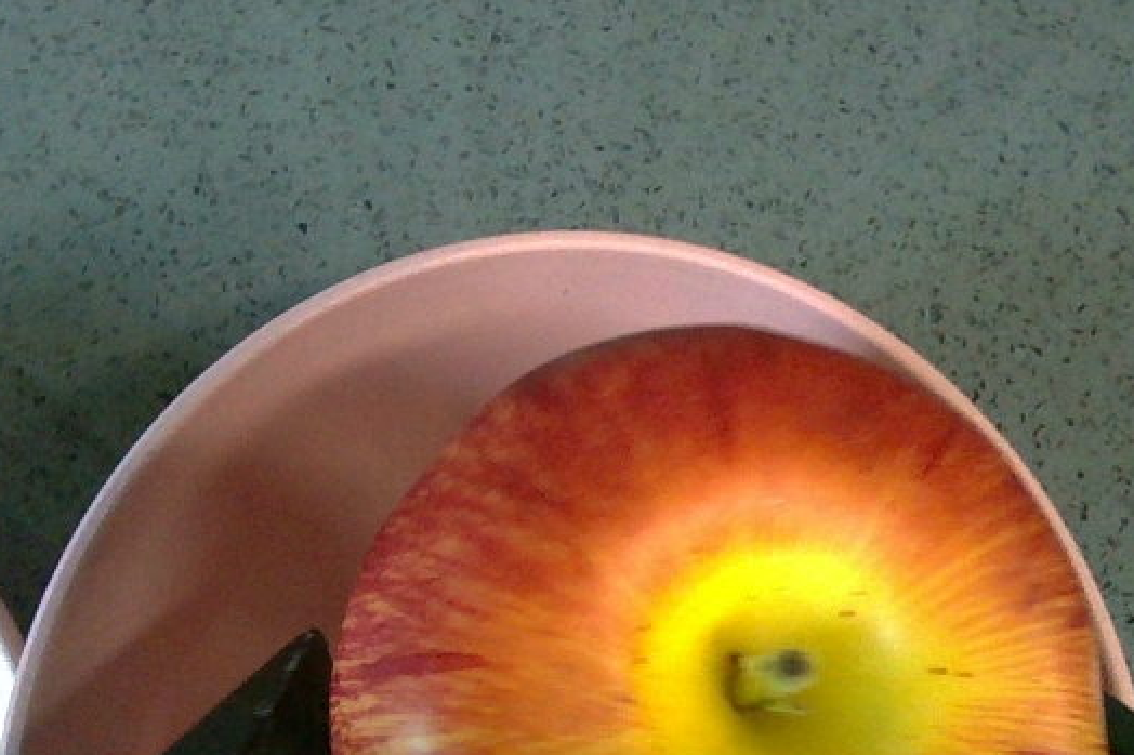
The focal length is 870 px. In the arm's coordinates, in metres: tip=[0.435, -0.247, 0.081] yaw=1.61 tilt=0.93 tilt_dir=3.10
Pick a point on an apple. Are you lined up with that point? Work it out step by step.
Apple: at (717, 663)
Spot straight below the gripper: (639, 642)
Error right in the image ≈ 0.000 m
Error up in the image ≈ -0.008 m
Image right, in the arm's axes = (cos(yaw), sin(yaw)) = (cos(1.61), sin(1.61)) = (-0.039, 0.999)
Image up, in the arm's axes = (-sin(yaw), cos(yaw)) = (-0.999, -0.039)
Move = error right × image right + error up × image up = 0.000 × (-0.039, 0.999) + (-0.008) × (-0.999, -0.039) = (0.008, 0.000) m
New position = tip + move = (0.435, -0.247) + (0.008, 0.000) = (0.443, -0.247) m
Distance to move = √(0.008² + 0.000²) = 0.008 m
Lined up (within 0.02 m)? 0.008 < 0.02, so yes
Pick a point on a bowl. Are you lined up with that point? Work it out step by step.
Bowl: at (221, 546)
Spot straight below the gripper: (639, 642)
Error right in the image ≈ -0.053 m
Error up in the image ≈ 0.013 m
Image right, in the arm's axes = (cos(yaw), sin(yaw)) = (cos(1.61), sin(1.61)) = (-0.039, 0.999)
Image up, in the arm's axes = (-sin(yaw), cos(yaw)) = (-0.999, -0.039)
Move = error right × image right + error up × image up = -0.053 × (-0.039, 0.999) + 0.013 × (-0.999, -0.039) = (-0.011, -0.053) m
New position = tip + move = (0.435, -0.247) + (-0.011, -0.053) = (0.424, -0.300) m
Distance to move = √((-0.011)² + (-0.053)²) = 0.054 m
Lined up (within 0.02 m)? 0.054 ≥ 0.02, so no
